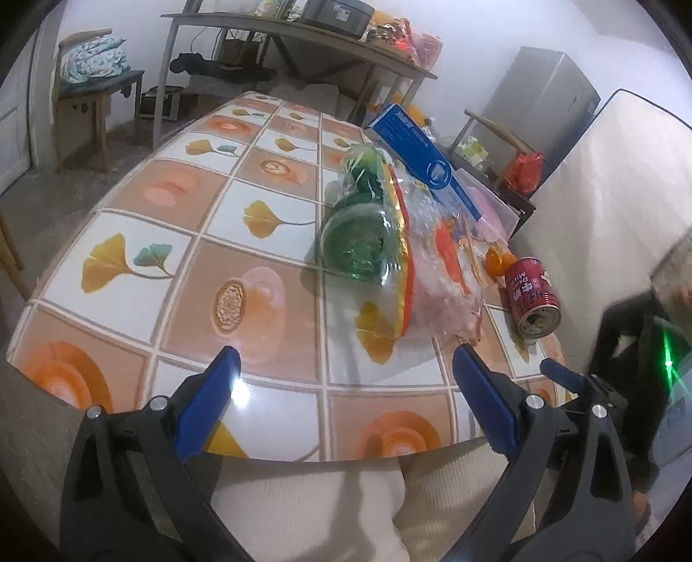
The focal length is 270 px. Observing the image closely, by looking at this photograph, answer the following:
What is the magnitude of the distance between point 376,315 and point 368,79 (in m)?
1.729

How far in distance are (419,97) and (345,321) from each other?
237.7cm

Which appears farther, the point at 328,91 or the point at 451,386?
the point at 328,91

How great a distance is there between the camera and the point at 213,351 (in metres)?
0.136

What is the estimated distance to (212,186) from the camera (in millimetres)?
227

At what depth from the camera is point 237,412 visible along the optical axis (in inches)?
4.72

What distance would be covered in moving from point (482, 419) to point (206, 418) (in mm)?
98

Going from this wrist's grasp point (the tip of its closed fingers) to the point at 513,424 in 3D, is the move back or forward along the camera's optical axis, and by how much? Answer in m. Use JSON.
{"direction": "back", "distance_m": 0.071}

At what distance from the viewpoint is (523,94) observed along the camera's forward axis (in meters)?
1.327

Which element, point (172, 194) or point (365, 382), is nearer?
point (365, 382)

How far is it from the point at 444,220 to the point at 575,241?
171.9cm

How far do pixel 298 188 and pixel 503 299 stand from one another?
0.297 m

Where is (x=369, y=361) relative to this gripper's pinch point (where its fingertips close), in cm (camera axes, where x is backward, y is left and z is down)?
(-4.8, -1.6, 2.5)

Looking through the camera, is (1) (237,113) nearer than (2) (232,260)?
No

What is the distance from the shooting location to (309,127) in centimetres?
46.2

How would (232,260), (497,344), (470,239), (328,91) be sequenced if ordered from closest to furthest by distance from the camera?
(232,260), (497,344), (470,239), (328,91)

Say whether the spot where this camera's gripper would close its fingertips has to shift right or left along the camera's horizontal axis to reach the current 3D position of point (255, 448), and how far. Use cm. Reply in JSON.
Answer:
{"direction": "left", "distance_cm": 4.7}

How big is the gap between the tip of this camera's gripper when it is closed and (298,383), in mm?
45

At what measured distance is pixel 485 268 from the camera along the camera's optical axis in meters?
0.352

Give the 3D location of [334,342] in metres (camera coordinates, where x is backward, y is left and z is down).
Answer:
(-0.178, 0.009, 0.046)

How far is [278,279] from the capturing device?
0.193 metres

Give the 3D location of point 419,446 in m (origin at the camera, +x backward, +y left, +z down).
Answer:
(-0.148, -0.049, 0.115)

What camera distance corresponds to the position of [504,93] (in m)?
1.556

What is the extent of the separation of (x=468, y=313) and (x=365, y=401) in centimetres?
10.5

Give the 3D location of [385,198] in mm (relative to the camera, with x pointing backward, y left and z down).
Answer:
(-174, -26, -52)

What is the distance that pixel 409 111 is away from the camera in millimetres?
1823

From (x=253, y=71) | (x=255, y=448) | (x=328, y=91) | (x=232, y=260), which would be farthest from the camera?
(x=328, y=91)
